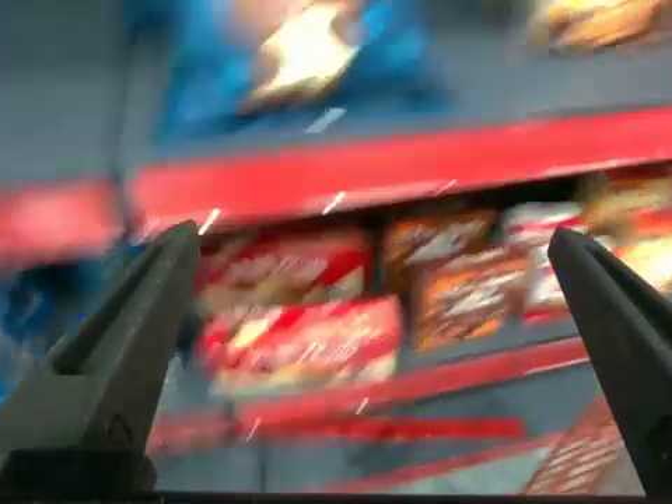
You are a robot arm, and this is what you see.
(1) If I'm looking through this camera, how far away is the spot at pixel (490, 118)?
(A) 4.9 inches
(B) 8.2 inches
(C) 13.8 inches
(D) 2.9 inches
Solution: C
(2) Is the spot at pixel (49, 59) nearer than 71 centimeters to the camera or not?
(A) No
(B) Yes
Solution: B
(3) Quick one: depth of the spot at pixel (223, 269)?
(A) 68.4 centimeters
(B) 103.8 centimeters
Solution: A
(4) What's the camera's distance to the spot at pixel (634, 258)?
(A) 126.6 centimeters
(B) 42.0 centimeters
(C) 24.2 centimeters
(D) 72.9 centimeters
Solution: D
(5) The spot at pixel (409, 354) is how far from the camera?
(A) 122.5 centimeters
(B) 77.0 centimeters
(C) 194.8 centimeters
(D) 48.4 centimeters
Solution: B
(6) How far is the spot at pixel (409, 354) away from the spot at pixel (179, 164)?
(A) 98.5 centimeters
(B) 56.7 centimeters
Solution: B
